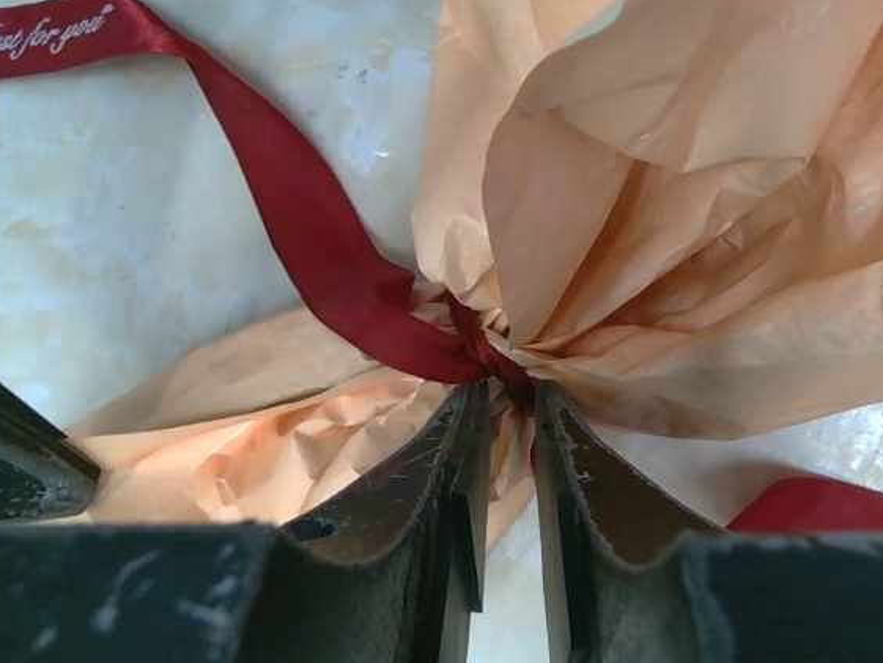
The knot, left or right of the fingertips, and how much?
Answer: Left: 0.6 cm.
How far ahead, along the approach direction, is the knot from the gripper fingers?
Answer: 1.4 cm.
